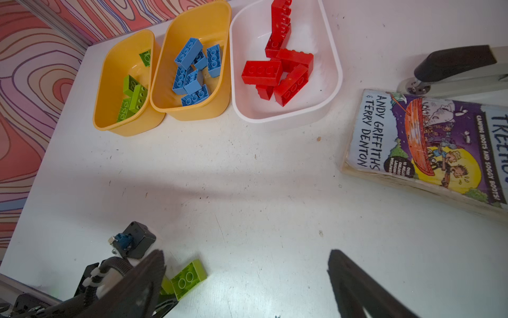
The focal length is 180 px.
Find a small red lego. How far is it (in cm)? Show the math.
Position in the image: (262, 72)
Edge pixels: (242, 73), (281, 73)
Size in pixels = 281 − 242 = 39 px
Actual size ≈ 6.9 cm
Depth = focal length × actual size ÷ size in pixels = 180 × 6.9 ÷ 39 = 31.8 cm
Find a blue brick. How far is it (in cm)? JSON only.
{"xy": [193, 48], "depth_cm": 38.6}
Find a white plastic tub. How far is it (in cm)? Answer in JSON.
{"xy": [311, 39], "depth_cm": 34.7}
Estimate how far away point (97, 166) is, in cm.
45.5
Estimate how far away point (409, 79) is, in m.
0.27
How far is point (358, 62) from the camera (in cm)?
30.8
